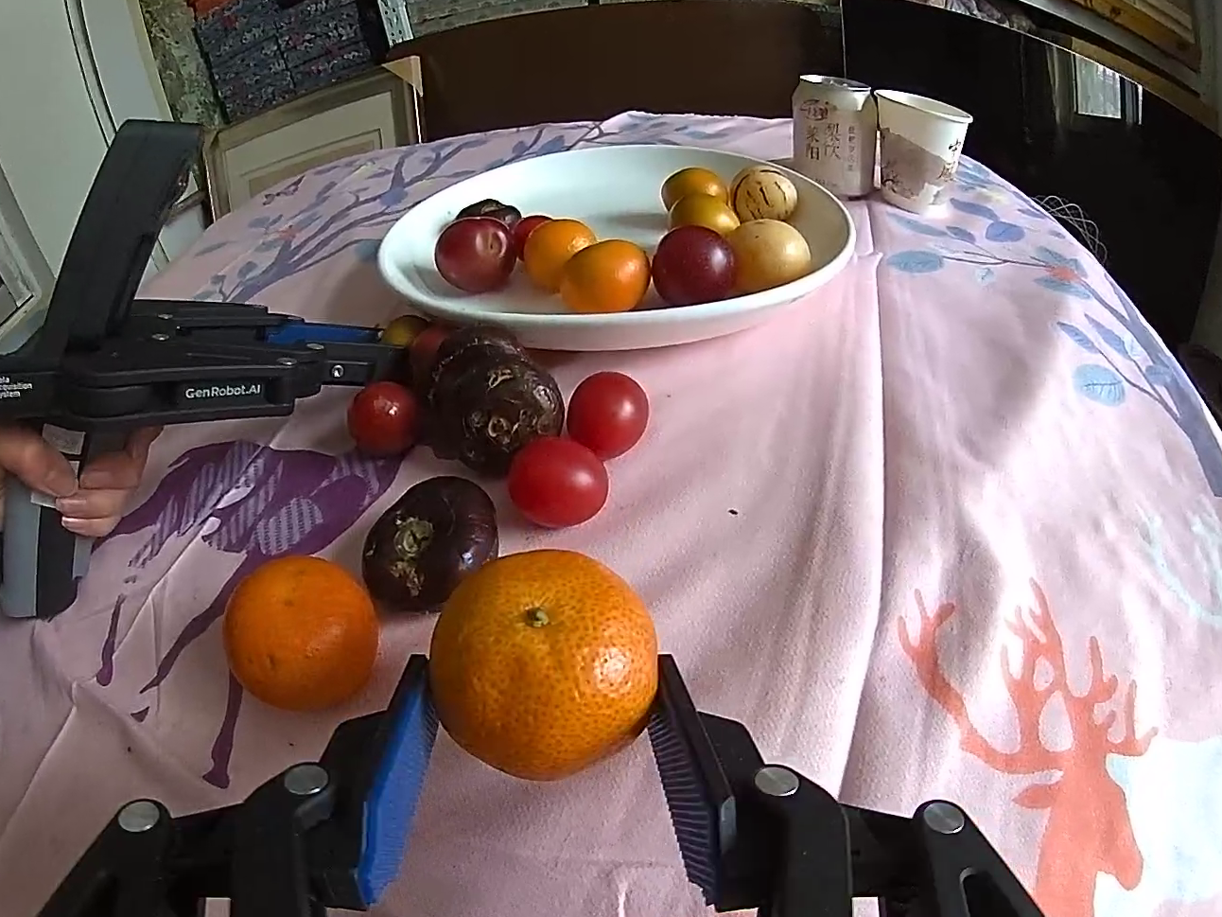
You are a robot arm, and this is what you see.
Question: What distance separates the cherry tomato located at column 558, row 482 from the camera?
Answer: approx. 17.7 cm

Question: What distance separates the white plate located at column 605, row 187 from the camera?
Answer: approx. 35.7 cm

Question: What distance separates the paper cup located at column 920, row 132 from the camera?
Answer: approx. 26.3 cm

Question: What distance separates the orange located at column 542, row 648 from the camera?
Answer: approx. 9.7 cm

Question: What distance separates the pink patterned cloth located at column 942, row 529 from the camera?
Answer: approx. 15.9 cm

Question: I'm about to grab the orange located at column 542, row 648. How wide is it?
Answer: approx. 4.2 cm

